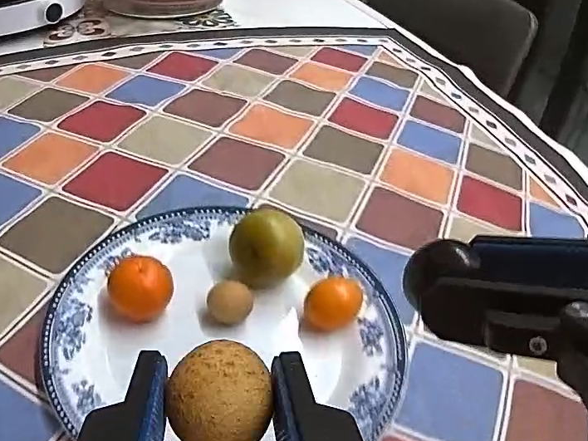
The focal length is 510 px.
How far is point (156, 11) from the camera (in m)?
0.71
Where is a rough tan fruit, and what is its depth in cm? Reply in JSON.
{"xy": [217, 398], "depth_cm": 10.3}
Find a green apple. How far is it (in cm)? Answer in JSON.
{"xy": [267, 247], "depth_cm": 31.6}
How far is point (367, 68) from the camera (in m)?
0.64
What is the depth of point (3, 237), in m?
0.37
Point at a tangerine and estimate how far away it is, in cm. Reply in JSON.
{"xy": [139, 286], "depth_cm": 29.7}
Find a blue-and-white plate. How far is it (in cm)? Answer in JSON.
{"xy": [88, 345], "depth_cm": 29.1}
